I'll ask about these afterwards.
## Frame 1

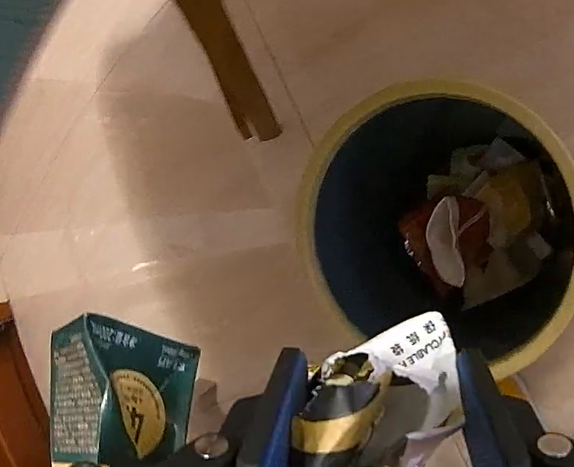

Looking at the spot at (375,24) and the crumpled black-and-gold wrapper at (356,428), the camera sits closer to the crumpled black-and-gold wrapper at (356,428).
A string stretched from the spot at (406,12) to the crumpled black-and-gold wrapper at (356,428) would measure 591 mm.
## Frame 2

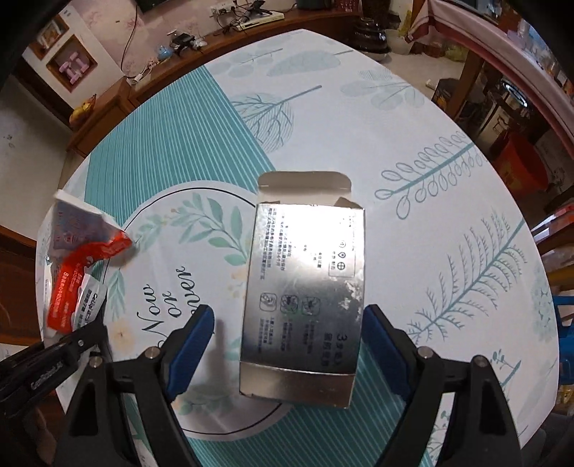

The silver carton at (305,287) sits 106 mm from the camera.
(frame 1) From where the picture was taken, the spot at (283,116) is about 684 mm away.
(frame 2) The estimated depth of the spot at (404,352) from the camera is 72 mm.
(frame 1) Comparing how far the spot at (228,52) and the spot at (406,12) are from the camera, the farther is the spot at (406,12).
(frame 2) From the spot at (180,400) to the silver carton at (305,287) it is 128 mm.
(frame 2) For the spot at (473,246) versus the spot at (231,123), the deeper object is the spot at (231,123).
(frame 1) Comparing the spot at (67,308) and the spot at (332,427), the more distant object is the spot at (67,308).
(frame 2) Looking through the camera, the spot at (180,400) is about 118 mm away.
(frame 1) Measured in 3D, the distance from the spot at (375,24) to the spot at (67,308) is 1133 mm.
